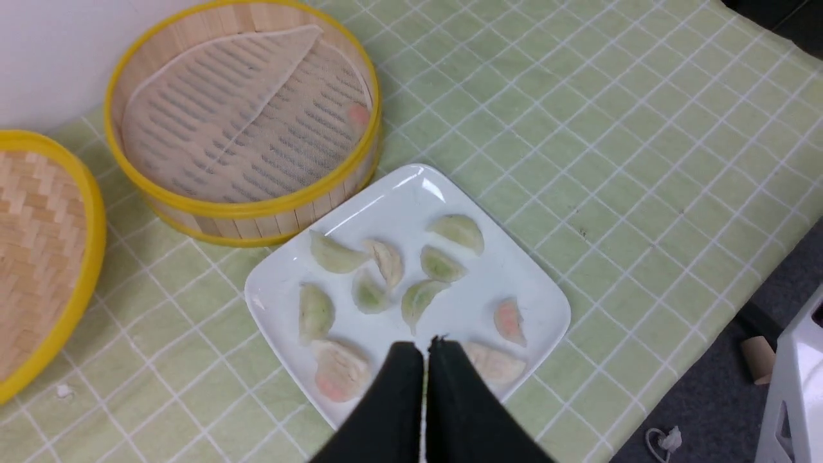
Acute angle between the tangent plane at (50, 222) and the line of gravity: 60 degrees
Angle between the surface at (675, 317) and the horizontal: 0 degrees
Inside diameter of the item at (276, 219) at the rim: 23.6 cm
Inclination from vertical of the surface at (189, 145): 89 degrees
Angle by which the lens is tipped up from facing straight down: 27 degrees
